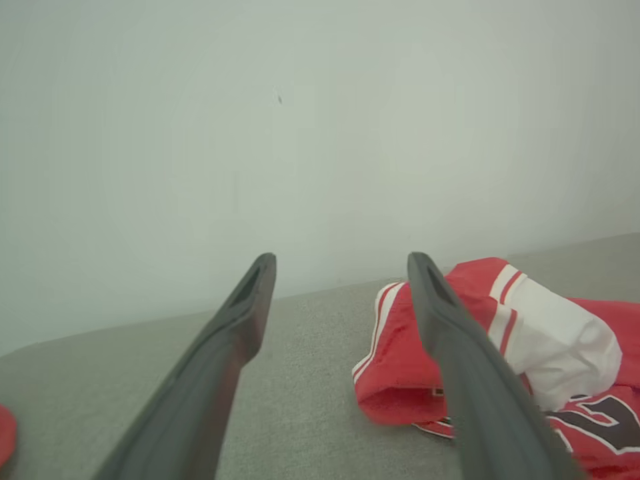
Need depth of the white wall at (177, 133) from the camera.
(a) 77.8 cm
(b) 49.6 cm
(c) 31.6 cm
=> (b) 49.6 cm
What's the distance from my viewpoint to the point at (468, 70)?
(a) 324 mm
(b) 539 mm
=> (b) 539 mm
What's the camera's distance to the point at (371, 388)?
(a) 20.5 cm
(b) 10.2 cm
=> (a) 20.5 cm
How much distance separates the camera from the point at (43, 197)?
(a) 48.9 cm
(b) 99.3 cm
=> (a) 48.9 cm
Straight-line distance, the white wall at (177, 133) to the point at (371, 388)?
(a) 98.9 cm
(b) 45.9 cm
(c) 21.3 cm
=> (b) 45.9 cm
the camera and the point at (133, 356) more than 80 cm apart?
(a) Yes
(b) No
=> (b) No
